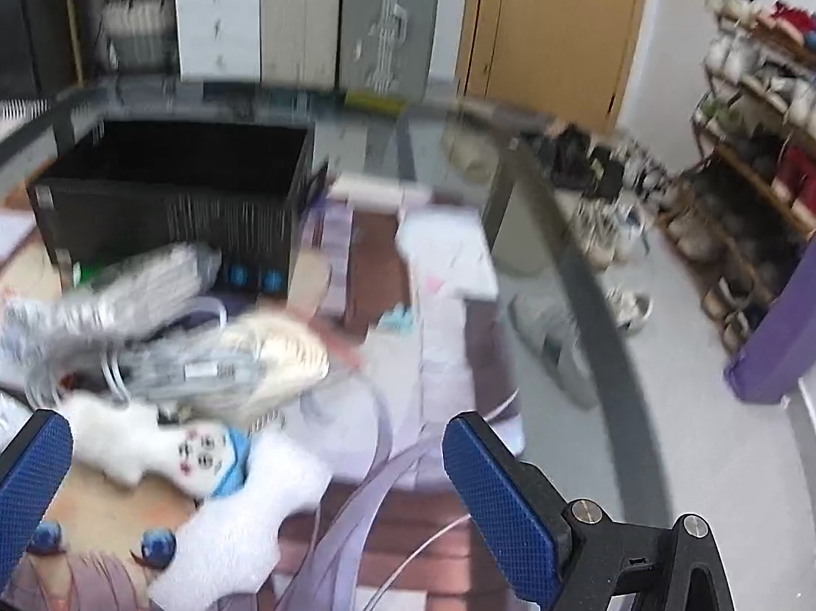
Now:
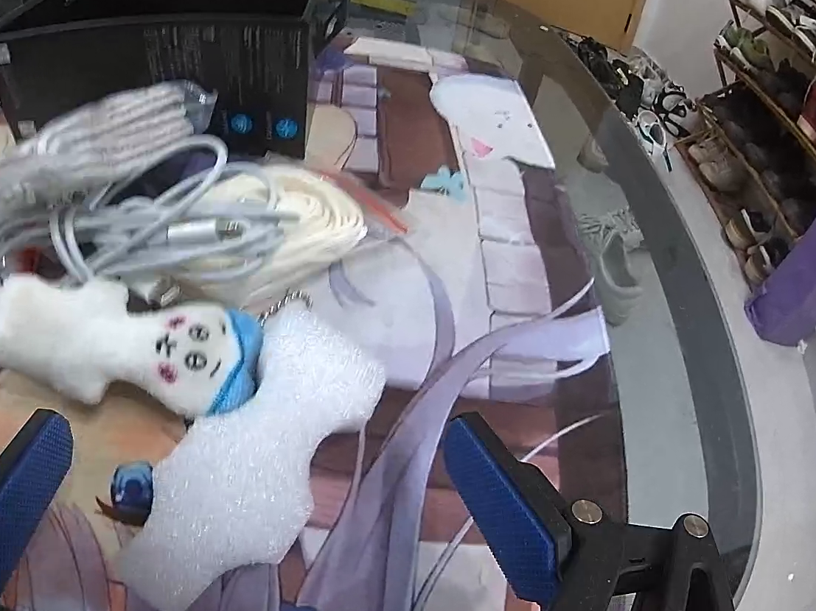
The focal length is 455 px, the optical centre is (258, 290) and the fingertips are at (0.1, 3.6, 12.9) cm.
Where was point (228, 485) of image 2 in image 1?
[224, 543]
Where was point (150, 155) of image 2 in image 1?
[172, 311]
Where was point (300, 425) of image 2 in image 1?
[272, 507]
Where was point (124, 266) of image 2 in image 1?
[154, 395]
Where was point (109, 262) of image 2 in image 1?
[144, 391]
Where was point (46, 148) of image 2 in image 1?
[104, 311]
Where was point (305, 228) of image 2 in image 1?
[282, 368]
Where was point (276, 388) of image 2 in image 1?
[257, 481]
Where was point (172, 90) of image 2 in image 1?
[187, 257]
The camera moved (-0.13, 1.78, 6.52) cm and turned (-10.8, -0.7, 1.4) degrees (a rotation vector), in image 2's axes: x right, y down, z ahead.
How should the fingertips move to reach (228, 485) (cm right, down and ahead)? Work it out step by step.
Same point in image 1: (224, 543)
Lens distortion: too large to triangulate
Depth by eye ~ 10.3 cm
Right of the camera ~ -0.7 cm
Down from the camera ~ 4.7 cm
Offset = (right, down, depth) - fingertips = (-0.7, 4.7, 10.3) - (0.1, 3.6, 12.9) = (-0.8, 1.1, -2.6) cm
Would the fingertips close on that exact spot? maybe
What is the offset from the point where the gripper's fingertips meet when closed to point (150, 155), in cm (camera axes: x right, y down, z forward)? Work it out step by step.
Same point in image 1: (172, 311)
Lens distortion: too large to triangulate
Depth by eye ~ 14.8 cm
Right of the camera ~ -3.7 cm
Down from the camera ~ -4.6 cm
Offset = (right, down, depth) - fingertips = (-3.7, -4.6, 14.8) - (0.1, 3.6, 12.9) = (-3.8, -8.2, 1.9) cm
Would the fingertips close on that exact spot? no
